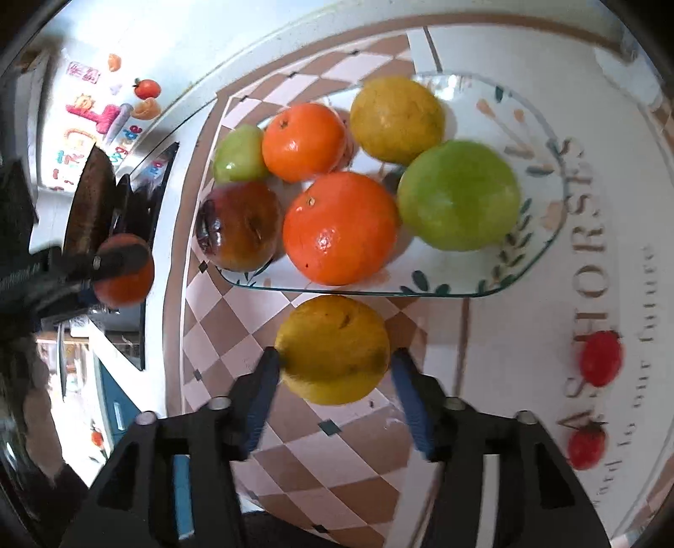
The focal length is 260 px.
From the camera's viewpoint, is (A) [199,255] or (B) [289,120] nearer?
(B) [289,120]

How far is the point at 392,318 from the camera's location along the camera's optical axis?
0.516 ft

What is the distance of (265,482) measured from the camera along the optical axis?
0.191 meters

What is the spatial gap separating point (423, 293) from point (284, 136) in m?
0.127

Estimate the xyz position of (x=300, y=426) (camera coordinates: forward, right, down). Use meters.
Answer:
(0.179, -0.027, 0.108)

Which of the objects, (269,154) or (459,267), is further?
(269,154)

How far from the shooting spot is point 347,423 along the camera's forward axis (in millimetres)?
163

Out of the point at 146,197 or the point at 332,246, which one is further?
the point at 146,197

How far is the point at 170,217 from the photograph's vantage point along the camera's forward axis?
0.312m

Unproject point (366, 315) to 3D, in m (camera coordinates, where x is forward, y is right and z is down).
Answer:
(0.123, 0.015, 0.014)

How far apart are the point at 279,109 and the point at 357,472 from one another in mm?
346

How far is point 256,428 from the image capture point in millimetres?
73

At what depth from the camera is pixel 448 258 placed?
13.2cm

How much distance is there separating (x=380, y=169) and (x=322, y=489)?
0.812 feet

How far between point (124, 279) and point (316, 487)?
0.700 feet

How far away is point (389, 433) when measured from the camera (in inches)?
5.84

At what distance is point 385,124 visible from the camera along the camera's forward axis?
11.5 cm

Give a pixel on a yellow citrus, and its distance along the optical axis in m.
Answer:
(333, 349), 0.108 m
